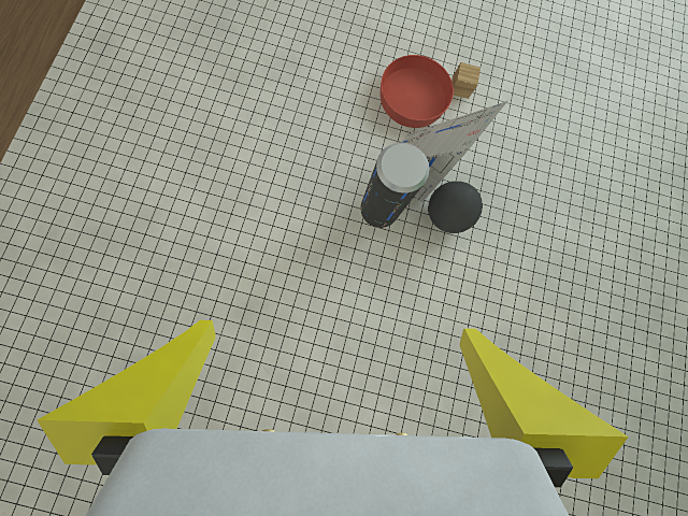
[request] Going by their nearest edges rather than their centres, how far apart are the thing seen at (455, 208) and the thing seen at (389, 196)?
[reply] 32 millimetres
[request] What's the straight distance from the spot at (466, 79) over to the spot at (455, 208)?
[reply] 210 millimetres
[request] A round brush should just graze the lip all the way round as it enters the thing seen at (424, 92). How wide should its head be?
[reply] 101 millimetres
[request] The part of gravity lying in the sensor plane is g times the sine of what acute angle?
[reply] 12 degrees
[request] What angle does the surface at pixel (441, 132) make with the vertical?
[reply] 28 degrees
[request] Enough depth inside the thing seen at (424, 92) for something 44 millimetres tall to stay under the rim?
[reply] No
